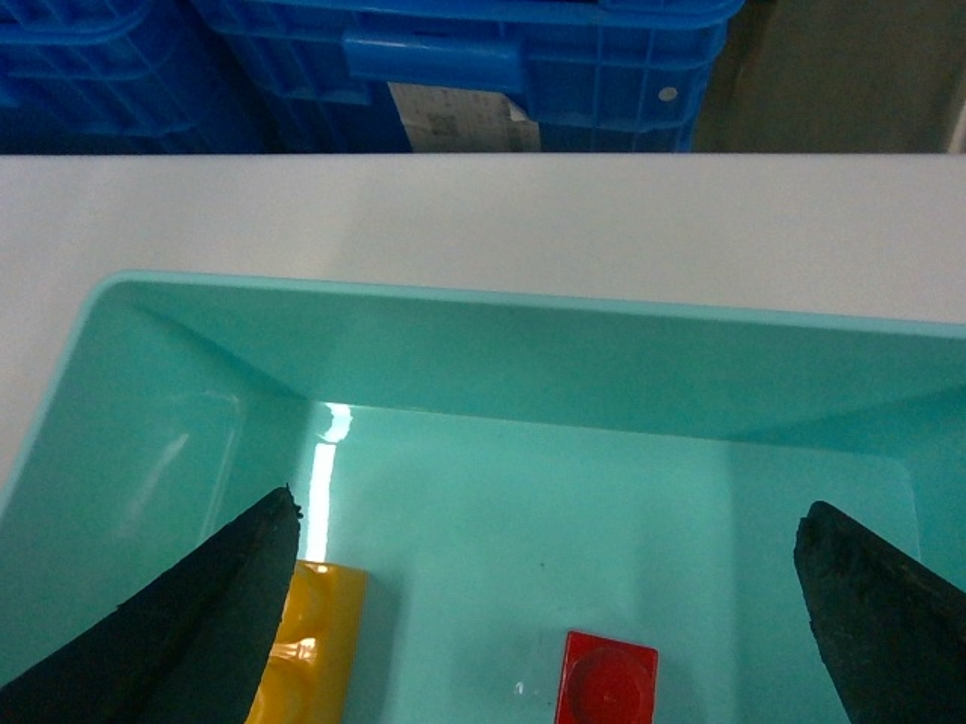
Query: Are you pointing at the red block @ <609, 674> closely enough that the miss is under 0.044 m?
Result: No.
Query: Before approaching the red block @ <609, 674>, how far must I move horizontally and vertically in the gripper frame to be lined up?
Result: Right: 0.025 m, down: 0.093 m.
